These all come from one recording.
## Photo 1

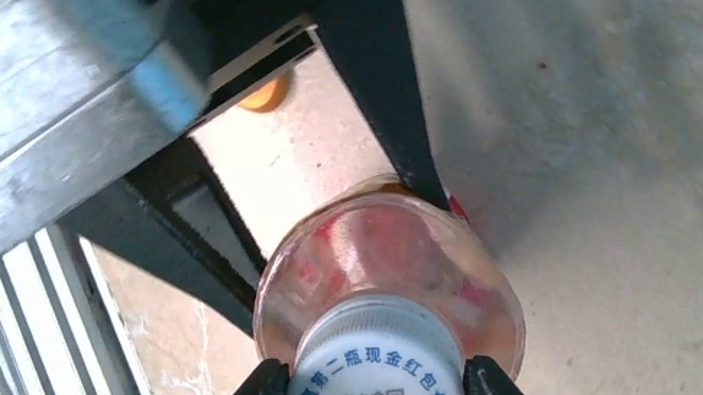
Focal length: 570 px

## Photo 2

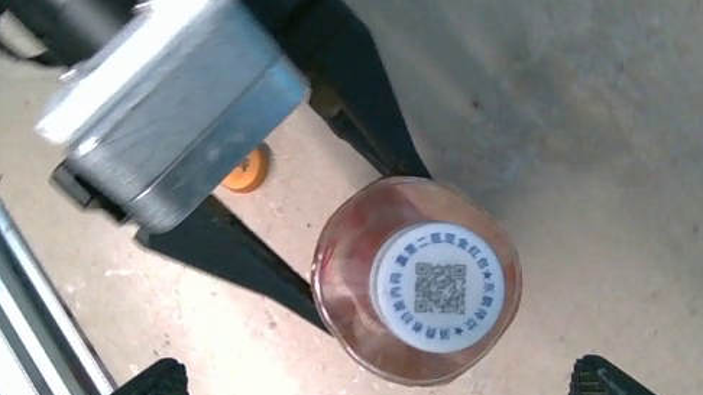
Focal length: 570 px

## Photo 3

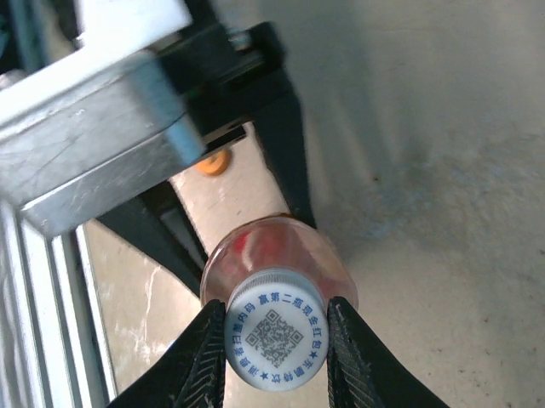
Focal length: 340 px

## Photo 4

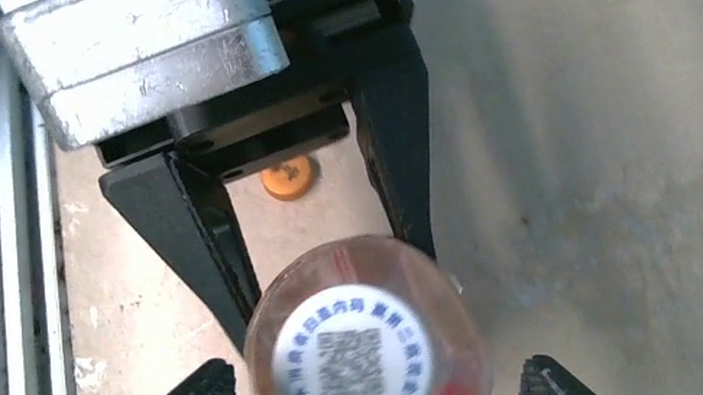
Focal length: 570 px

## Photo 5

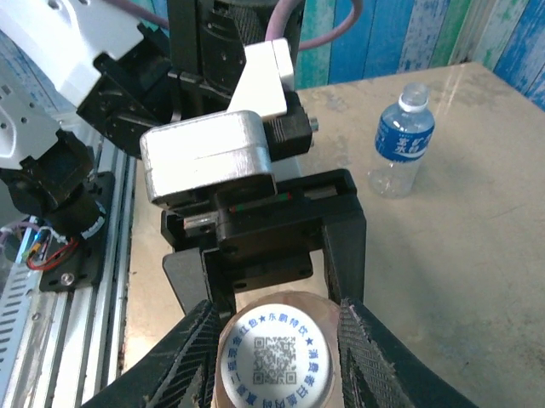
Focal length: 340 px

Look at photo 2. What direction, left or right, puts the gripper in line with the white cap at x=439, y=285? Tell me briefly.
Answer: The white cap at x=439, y=285? right.
